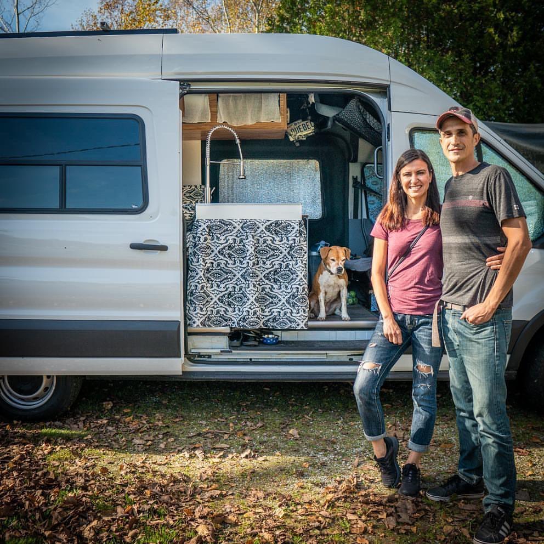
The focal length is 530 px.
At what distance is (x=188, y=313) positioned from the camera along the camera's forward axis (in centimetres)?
385

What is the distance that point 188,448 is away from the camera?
139 inches

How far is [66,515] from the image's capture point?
2646 millimetres

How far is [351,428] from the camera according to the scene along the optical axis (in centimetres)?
387

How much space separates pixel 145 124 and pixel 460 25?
6757 millimetres

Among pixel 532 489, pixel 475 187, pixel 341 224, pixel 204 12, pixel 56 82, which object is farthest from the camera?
pixel 204 12

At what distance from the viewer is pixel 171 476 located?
313cm

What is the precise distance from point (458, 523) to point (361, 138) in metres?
4.13

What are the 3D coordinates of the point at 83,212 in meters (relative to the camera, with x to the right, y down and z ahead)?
(-1.28, -0.40, 3.56)

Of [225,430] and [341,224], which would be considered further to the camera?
[341,224]

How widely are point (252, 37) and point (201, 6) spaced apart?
54.8ft

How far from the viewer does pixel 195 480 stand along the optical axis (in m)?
3.11

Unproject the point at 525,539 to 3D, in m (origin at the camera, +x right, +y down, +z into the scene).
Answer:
(1.20, 1.27, 2.49)

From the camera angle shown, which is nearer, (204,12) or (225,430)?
(225,430)

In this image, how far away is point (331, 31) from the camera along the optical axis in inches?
358

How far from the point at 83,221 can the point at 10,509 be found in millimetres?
1773

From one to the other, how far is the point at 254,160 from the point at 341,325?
2943 mm

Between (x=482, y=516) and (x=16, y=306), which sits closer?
(x=482, y=516)

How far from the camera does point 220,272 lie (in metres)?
4.01

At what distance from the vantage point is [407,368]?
3705 mm

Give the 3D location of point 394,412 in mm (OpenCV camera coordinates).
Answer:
(966, 1104, 4148)

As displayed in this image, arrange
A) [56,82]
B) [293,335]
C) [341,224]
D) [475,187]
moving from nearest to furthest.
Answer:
[475,187]
[56,82]
[293,335]
[341,224]

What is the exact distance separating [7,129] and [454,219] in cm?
295
